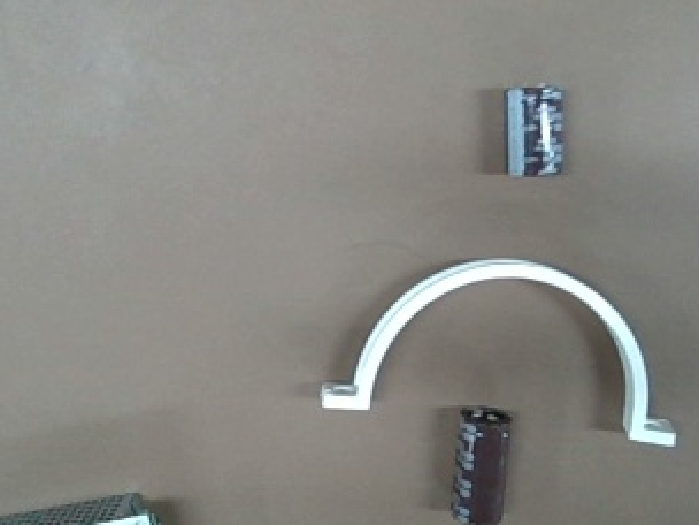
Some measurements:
Camera-to-spot at pixel (x=612, y=148) range? roughly 49.8 centimetres
So how far is the spot at pixel (x=228, y=84) from the spot at pixel (x=375, y=261)? roughly 12.7 centimetres
Let me know the depth of the spot at pixel (x=562, y=312). roughly 51.2 centimetres
What's the depth to the spot at pixel (x=228, y=84)? roughly 48.8 centimetres
